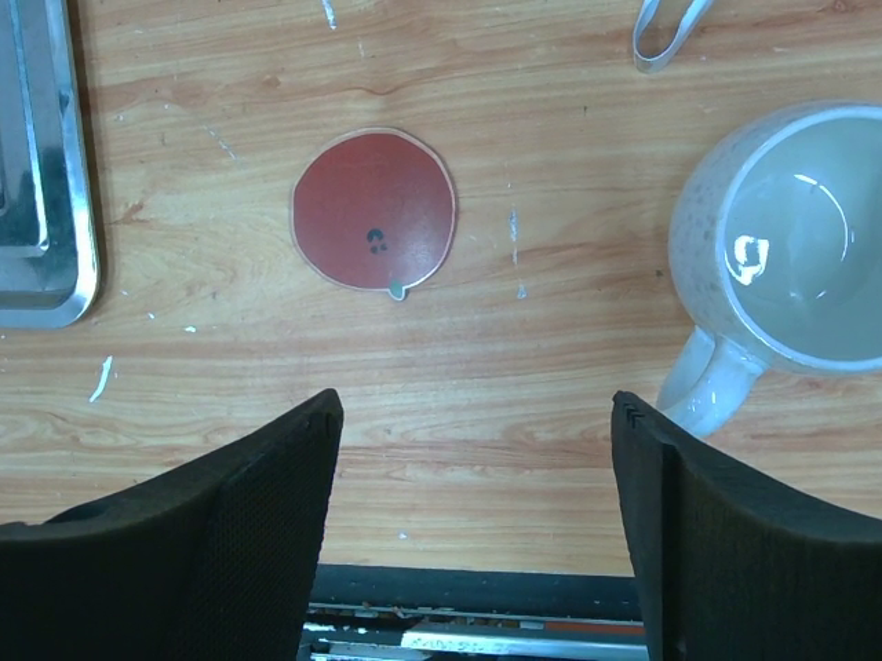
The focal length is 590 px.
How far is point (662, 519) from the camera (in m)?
0.102
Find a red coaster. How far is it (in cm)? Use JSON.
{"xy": [375, 203], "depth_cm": 29.5}
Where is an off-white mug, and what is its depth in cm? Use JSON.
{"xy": [837, 226], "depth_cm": 25.0}
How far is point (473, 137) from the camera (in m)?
0.281
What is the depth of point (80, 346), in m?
0.347
